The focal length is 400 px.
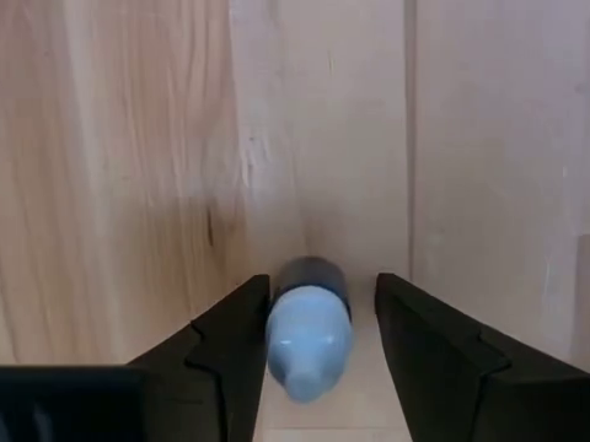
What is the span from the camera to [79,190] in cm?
11.0

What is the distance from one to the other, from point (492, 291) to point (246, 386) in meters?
0.070

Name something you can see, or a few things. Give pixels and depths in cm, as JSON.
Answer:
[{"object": "small food coloring bottle", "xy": [307, 338], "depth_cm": 8.3}]

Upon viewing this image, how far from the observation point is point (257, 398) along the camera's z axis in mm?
88

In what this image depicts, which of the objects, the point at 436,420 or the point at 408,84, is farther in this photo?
the point at 408,84

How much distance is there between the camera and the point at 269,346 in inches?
3.38

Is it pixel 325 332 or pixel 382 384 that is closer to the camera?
pixel 325 332

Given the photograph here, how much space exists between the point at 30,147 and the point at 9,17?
34 mm

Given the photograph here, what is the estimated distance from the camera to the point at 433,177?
4.04 inches

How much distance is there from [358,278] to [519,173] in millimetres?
49

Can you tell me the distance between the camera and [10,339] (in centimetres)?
11.9

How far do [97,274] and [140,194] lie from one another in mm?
27

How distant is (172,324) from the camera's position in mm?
114

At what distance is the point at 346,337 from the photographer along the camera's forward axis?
0.287 ft

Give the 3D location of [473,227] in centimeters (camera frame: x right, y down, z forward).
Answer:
(4.7, 0.2, 10.4)

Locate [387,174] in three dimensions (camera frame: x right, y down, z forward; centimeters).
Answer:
(2.4, -1.2, 10.3)

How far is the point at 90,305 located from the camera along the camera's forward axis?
115 mm
